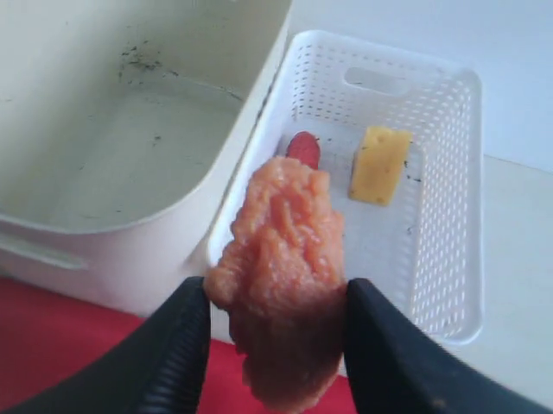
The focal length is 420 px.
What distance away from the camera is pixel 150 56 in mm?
403

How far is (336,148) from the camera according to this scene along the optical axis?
0.377 m

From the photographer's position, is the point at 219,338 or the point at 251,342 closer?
the point at 251,342

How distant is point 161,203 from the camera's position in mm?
335

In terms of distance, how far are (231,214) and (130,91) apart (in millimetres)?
217

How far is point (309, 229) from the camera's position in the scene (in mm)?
112

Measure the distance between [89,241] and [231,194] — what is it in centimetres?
8.7

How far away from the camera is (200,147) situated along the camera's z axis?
37.0cm

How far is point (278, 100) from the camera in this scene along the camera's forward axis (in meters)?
0.301

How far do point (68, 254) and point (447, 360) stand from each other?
0.556 ft

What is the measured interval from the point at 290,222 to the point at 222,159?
0.100 m

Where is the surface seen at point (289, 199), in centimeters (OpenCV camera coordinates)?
(0.4, 0.3, 11.6)

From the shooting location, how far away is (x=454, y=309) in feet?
0.775

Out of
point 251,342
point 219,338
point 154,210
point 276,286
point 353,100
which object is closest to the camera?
point 251,342

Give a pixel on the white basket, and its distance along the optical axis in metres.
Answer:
(441, 198), 0.310 metres

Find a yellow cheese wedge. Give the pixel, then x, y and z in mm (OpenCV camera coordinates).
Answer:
(380,165), at (80, -19, 323)

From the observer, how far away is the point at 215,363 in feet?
0.246

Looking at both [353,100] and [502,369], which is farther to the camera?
[353,100]

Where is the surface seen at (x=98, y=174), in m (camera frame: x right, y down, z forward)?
(-0.142, -0.012, 0.346)
